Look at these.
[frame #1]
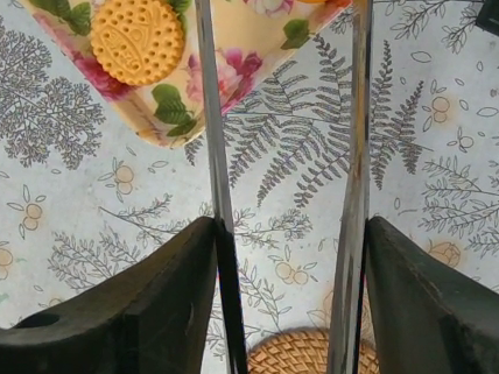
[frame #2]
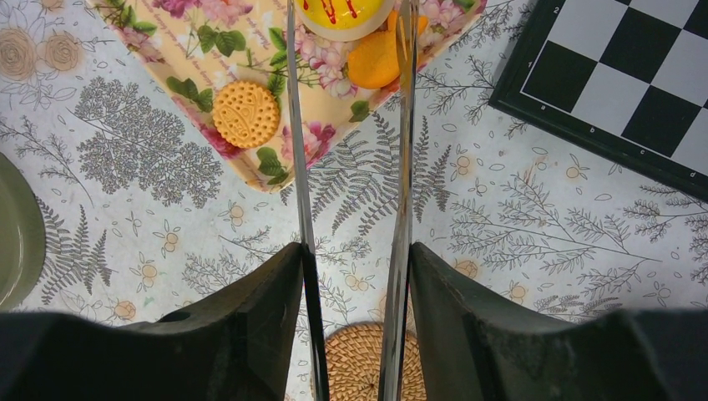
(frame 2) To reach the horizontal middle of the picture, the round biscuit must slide right.
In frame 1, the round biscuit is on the left.
